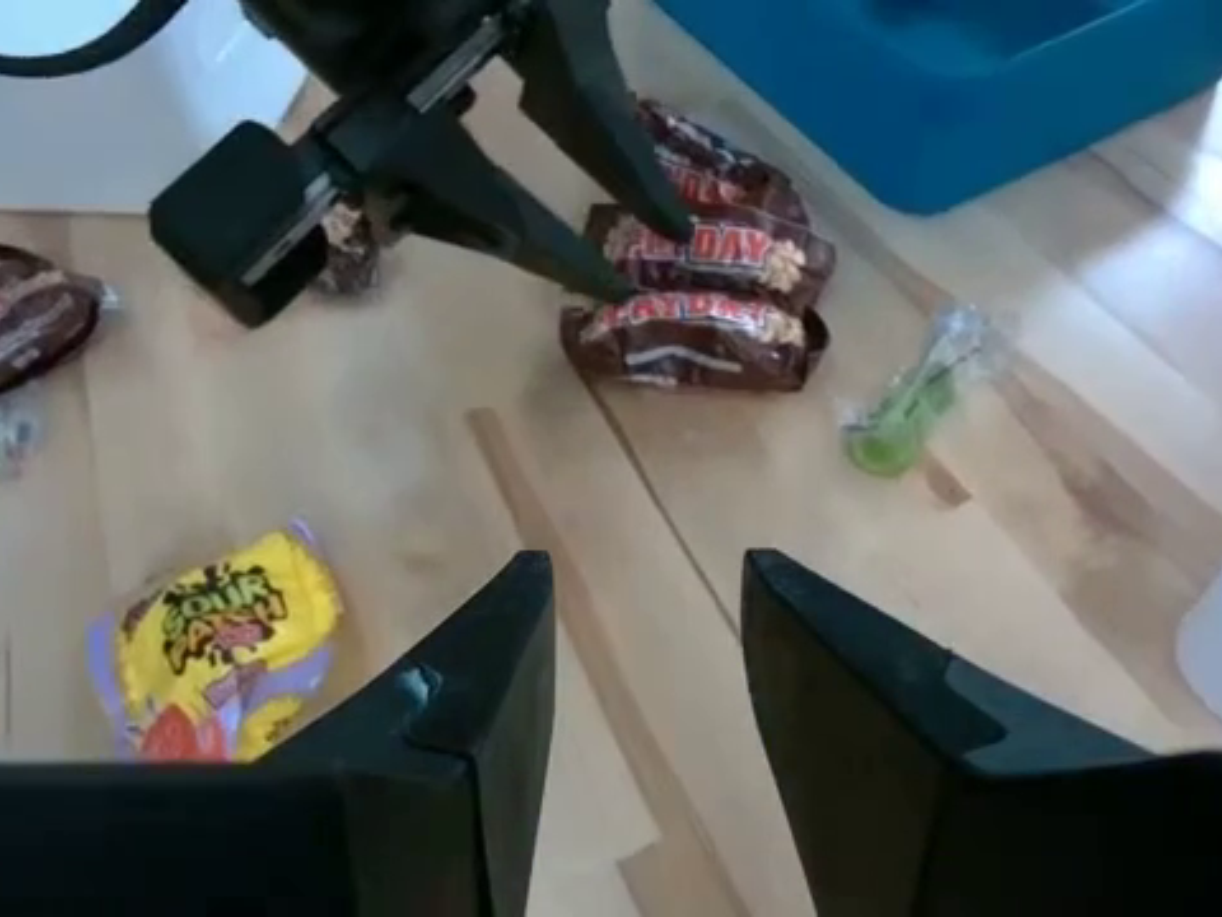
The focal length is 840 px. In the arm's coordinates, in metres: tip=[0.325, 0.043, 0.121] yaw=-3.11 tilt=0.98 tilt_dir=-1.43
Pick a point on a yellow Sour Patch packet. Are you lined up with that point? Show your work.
Yellow Sour Patch packet: pixel (212, 658)
Where the gripper would land if it went straight down: (717, 811)
Gap right in the image ≈ -0.137 m
Gap up in the image ≈ 0.039 m
Image right, in the arm's axes = (cos(yaw), sin(yaw)) = (cos(-3.11), sin(-3.11)) = (-1.000, -0.032)
Image up, in the arm's axes = (-sin(yaw), cos(yaw)) = (0.032, -1.000)
Move = gap right × image right + gap up × image up = -0.137 × (-1.000, -0.032) + 0.039 × (0.032, -1.000) = (0.138, -0.035) m
Target = tip + move = (0.325, 0.043) + (0.138, -0.035) = (0.463, 0.008) m
Distance to move = √(0.138² + (-0.035)²) = 0.142 m
Lined up (within 0.02 m)? 0.142 ≥ 0.02, so no
